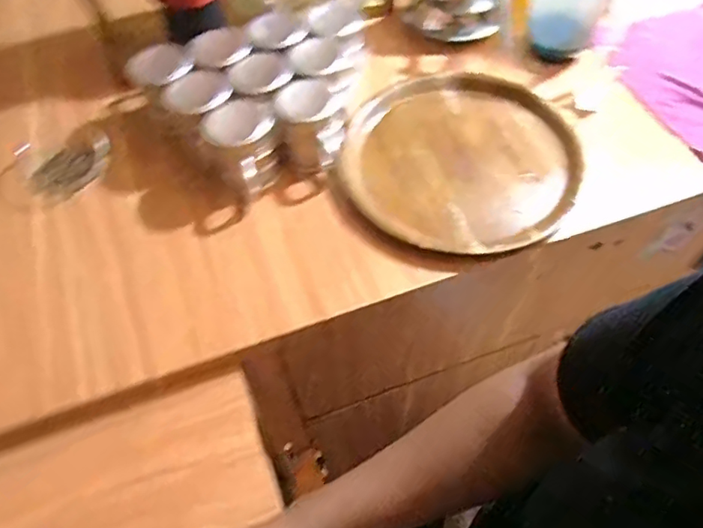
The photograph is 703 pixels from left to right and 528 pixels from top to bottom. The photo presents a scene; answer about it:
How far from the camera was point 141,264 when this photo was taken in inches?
24.29

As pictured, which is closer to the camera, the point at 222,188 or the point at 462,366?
the point at 222,188

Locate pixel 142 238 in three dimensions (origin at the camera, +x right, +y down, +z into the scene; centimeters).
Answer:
(-24.3, -3.0, 63.3)

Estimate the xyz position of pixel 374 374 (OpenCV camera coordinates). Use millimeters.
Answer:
(36, 175, 863)

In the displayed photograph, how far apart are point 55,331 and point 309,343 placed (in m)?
0.363

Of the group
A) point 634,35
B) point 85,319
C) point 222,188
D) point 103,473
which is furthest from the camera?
point 634,35

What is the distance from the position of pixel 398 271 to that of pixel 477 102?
11.13 inches

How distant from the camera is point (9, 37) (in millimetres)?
861

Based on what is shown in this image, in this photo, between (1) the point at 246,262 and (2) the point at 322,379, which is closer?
(1) the point at 246,262

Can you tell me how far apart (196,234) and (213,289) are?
7.6 centimetres

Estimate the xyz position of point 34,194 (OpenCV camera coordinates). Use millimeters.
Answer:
(-388, -85, 668)

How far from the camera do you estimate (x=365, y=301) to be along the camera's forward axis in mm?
583

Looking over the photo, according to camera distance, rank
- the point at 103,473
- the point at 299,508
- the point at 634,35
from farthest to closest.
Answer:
the point at 634,35
the point at 103,473
the point at 299,508

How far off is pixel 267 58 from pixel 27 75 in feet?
1.521

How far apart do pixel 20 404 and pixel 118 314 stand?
12.3 centimetres

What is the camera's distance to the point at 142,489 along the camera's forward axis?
20.48 inches

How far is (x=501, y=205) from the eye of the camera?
665 millimetres

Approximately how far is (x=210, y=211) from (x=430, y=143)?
0.288 metres

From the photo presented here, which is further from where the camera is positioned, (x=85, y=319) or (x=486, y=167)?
(x=486, y=167)

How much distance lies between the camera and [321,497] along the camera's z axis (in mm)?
438

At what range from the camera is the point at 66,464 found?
52.8 centimetres

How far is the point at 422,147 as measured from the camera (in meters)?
0.696

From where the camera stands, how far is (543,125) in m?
0.705
